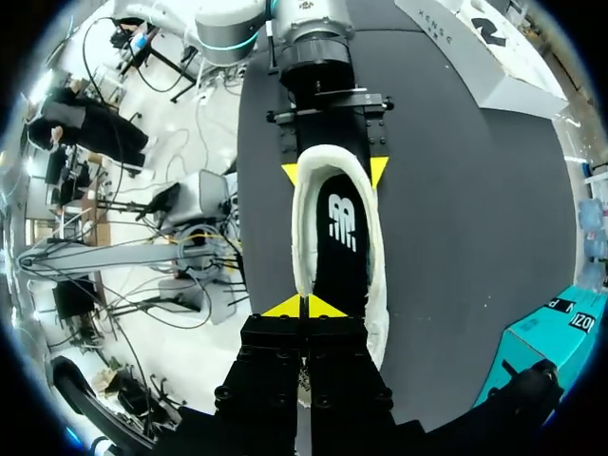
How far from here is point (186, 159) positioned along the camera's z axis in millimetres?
1322

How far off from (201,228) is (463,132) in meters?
1.096

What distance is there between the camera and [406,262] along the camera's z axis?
22.3 cm

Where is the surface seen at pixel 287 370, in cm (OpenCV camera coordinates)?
(-0.7, 5.5, 6.1)

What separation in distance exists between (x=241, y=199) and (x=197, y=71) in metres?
1.797

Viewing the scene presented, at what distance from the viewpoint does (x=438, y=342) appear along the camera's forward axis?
0.202 meters

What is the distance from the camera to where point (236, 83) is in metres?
1.231

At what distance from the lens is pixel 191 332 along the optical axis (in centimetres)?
127.8

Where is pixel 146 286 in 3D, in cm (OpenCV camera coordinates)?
(-150.8, 59.3, 140.1)

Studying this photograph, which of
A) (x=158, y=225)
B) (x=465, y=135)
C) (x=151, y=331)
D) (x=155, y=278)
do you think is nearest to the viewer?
(x=465, y=135)

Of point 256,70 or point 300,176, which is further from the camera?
point 256,70

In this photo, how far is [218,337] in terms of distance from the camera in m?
1.192

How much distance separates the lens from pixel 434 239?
214 mm

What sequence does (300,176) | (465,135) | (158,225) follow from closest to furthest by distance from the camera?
1. (300,176)
2. (465,135)
3. (158,225)

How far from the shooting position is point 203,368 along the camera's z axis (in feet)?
4.112

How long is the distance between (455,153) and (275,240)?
0.915 feet

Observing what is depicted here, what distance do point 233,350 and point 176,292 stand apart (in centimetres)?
63.7

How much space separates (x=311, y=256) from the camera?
221mm

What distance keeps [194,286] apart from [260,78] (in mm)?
905

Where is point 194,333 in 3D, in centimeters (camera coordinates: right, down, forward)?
(-90.0, 88.9, 126.7)

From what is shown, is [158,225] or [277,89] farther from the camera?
[158,225]

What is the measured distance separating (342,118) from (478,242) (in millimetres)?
253
